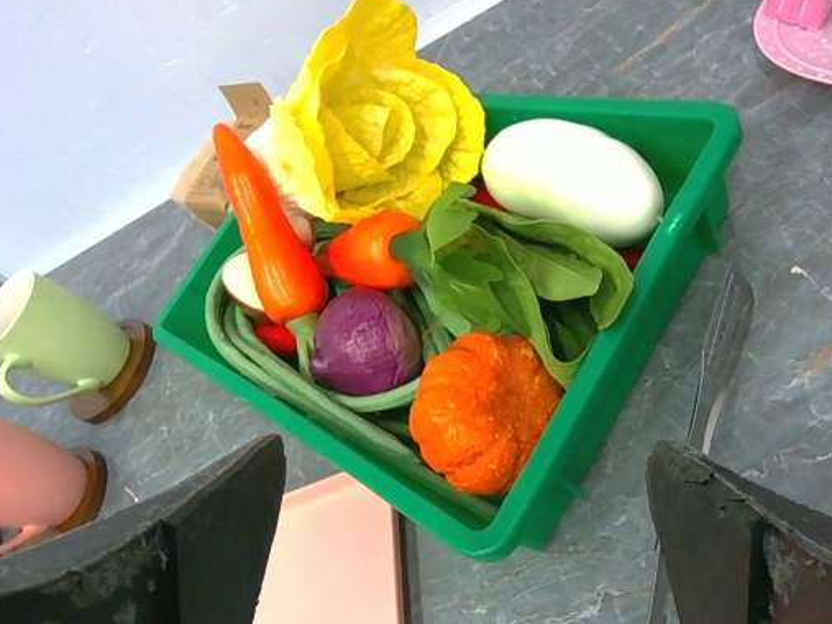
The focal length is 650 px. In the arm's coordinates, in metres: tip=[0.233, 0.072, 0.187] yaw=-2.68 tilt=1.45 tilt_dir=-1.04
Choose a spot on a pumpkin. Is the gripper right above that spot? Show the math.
Pumpkin: pixel (486, 394)
Going straight down, the gripper lands at: (670, 598)
Gap right in the image ≈ -0.049 m
Gap up in the image ≈ 0.081 m
Image right, in the arm's axes = (cos(yaw), sin(yaw)) = (cos(-2.68), sin(-2.68)) = (-0.895, -0.445)
Image up, in the arm's axes = (-sin(yaw), cos(yaw)) = (0.445, -0.895)
Move = gap right * image right + gap up * image up = -0.049 * (-0.895, -0.445) + 0.081 * (0.445, -0.895) = (0.080, -0.051) m
New position = tip + move = (0.233, 0.072) + (0.080, -0.051) = (0.313, 0.021) m
Distance to move = sqrt(0.080^2 + (-0.051)^2) = 0.095 m
Lined up (within 0.02 m)? 0.095 >= 0.02, so no
